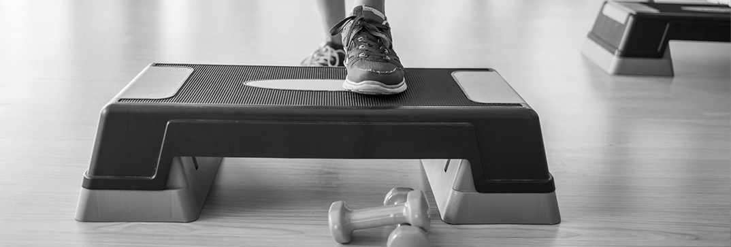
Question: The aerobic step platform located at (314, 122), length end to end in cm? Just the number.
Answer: 69

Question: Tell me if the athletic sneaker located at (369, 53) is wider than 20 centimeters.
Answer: no

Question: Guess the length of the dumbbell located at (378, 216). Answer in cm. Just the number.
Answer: 15

